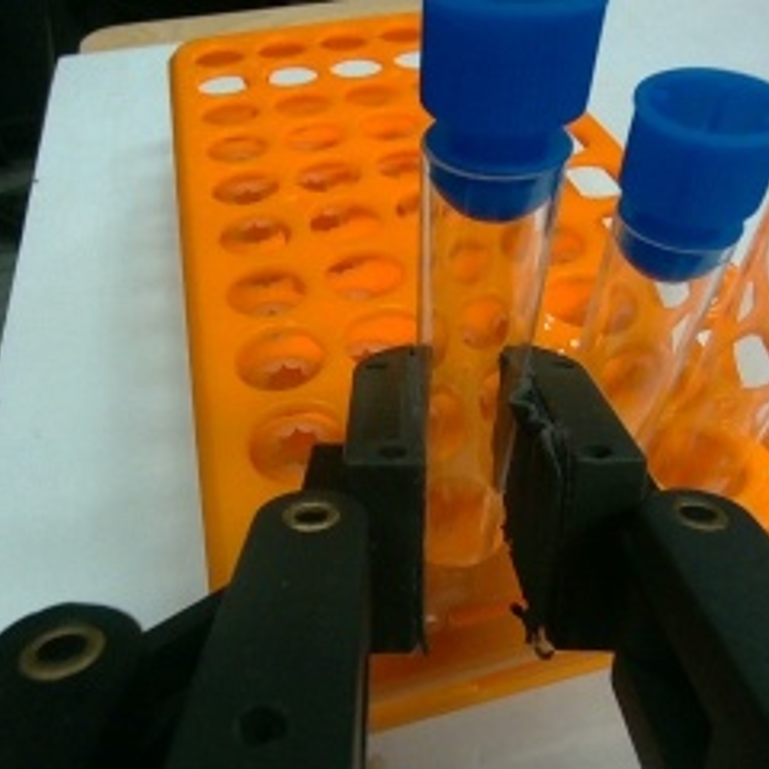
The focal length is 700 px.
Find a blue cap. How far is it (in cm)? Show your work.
Location: (716, 120)
Endpoints: (629, 143), (758, 202)
Span in the image = √((758 - 629)² + (202 - 143)²) = 142 px
True span ≈ 1.4 cm
Distance = focal length × true span / span in the image = 700 × 1.4 / 142 = 6.9 cm
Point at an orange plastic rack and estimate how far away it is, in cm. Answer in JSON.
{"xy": [299, 120], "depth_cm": 21.3}
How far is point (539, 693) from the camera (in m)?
0.14
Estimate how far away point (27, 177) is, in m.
1.30
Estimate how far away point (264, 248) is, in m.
0.17
